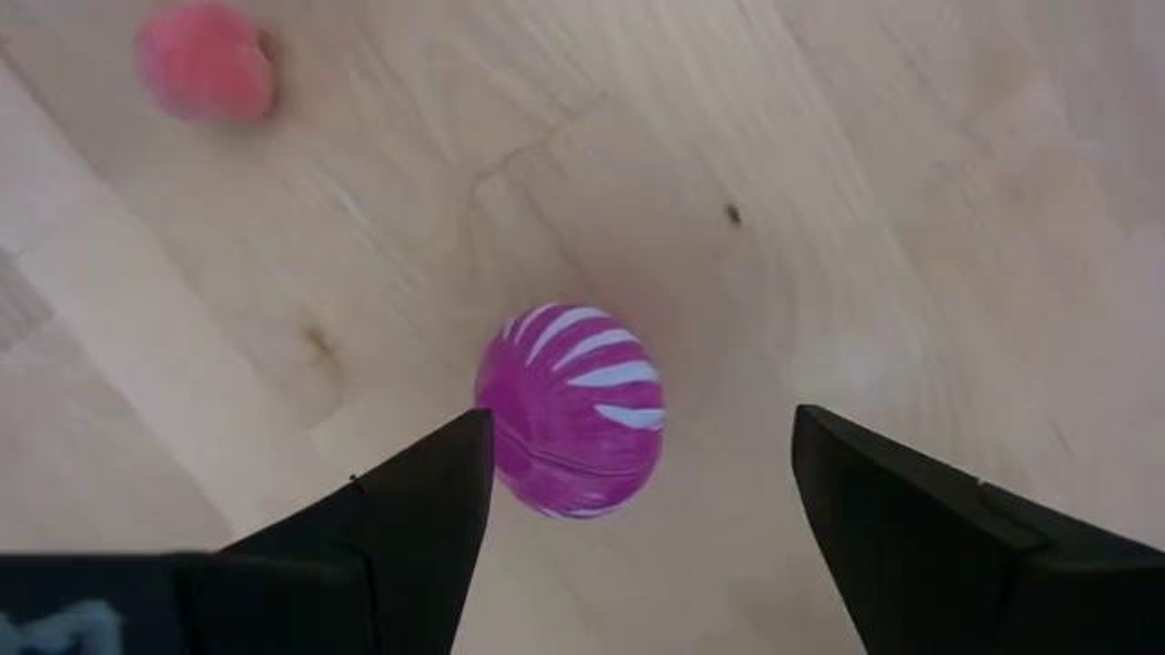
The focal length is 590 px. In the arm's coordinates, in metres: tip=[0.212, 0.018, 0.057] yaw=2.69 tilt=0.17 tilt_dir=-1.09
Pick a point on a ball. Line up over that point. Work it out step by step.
Ball: at (568, 379)
Spot straight below the gripper: (643, 391)
Error right in the image ≈ -0.016 m
Error up in the image ≈ 0.003 m
Image right, in the arm's axes = (cos(yaw), sin(yaw)) = (cos(2.69), sin(2.69)) = (-0.900, 0.436)
Image up, in the arm's axes = (-sin(yaw), cos(yaw)) = (-0.436, -0.900)
Move = error right * image right + error up * image up = -0.016 * (-0.900, 0.436) + 0.003 * (-0.436, -0.900) = (0.013, -0.010) m
Goal = tip + move = (0.212, 0.018) + (0.013, -0.010) = (0.225, 0.008) m
Distance to move = sqrt(0.013^2 + (-0.010)^2) = 0.016 m
Lined up before the move (within 0.02 m)? 0.016 < 0.02, so yes
